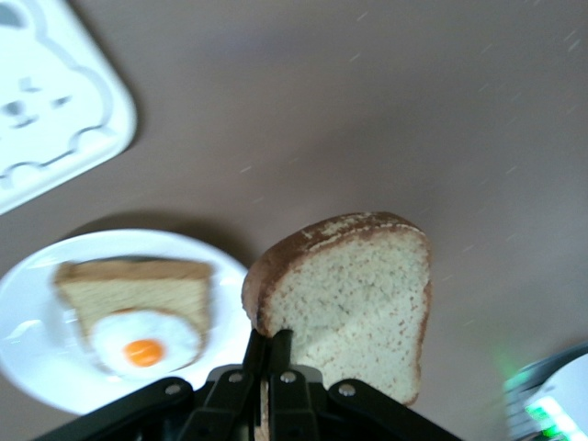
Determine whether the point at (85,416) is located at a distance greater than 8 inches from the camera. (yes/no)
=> No.
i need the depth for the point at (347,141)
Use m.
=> The z-distance from the camera to the point at (347,141) is 0.29 metres.
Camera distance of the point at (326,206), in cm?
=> The depth of the point at (326,206) is 32 centimetres.
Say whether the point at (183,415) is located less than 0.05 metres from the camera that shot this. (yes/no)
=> No.
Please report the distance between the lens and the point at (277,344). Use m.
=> The depth of the point at (277,344) is 0.14 metres.
